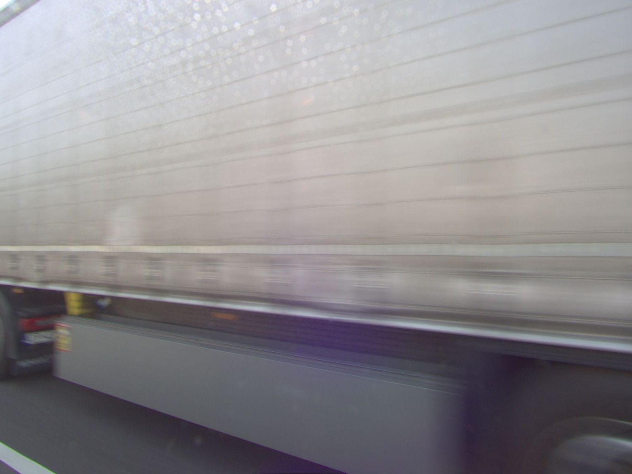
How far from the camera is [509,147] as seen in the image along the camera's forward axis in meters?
1.73

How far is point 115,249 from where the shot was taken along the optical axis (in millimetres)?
3046

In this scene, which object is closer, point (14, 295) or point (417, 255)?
point (417, 255)

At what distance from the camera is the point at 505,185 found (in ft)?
5.57

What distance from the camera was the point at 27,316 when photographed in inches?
157

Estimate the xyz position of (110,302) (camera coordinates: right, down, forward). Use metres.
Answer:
(-2.13, 0.66, 3.93)

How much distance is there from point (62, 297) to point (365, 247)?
4.21 meters

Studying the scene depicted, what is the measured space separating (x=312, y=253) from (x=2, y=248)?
3.95 meters

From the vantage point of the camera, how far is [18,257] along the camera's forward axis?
12.4 feet

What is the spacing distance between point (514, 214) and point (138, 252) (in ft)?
8.14

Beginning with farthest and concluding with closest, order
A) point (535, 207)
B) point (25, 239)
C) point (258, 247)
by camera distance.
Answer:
point (25, 239) → point (258, 247) → point (535, 207)

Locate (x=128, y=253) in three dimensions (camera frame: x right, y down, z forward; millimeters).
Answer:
(-1459, 122, 2953)

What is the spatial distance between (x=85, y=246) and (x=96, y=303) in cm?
88

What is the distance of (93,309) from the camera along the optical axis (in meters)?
3.86

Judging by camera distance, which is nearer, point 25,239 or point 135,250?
point 135,250

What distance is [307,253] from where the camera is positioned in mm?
2058

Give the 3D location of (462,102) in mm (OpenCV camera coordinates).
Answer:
(650, -573, 1770)

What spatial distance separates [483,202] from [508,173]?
0.49ft

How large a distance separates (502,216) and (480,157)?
0.88 feet

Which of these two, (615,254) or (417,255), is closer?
(615,254)

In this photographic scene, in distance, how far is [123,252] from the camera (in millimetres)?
2981

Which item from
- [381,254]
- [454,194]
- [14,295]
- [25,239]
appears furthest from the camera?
[14,295]

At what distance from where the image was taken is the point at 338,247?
201 centimetres
